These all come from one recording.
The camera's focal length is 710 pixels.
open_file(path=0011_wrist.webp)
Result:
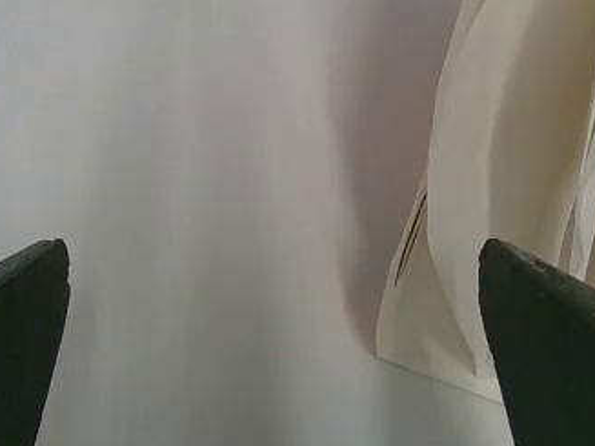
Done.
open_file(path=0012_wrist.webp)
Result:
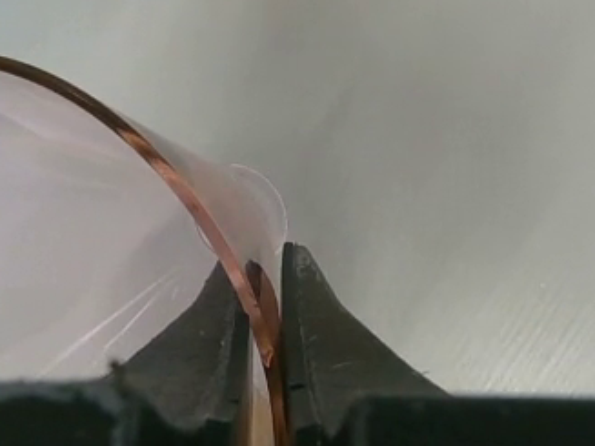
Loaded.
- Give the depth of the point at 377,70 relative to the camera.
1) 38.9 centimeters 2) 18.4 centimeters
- 1
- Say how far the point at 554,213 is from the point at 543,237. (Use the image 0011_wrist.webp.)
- 0.6 centimeters
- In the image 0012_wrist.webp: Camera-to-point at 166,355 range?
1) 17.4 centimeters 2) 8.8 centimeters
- 2
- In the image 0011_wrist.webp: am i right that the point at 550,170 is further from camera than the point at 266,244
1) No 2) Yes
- 1
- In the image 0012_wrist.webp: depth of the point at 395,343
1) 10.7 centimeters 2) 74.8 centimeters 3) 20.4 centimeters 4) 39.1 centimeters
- 4
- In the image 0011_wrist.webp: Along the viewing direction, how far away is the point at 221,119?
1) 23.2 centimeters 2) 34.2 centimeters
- 1
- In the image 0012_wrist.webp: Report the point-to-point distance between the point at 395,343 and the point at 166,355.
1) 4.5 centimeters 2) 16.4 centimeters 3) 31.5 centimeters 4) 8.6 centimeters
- 3
